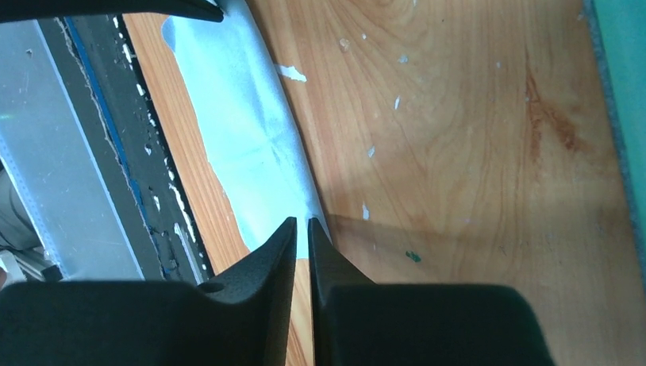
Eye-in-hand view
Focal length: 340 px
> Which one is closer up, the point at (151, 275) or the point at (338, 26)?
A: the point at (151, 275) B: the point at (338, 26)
B
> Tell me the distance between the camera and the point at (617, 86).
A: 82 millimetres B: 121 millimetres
A
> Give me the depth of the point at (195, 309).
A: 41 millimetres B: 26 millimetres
A
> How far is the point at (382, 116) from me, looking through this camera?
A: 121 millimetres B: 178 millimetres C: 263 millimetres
A
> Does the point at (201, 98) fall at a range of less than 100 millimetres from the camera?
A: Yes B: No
B
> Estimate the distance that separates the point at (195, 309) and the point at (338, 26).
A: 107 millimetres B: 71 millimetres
A
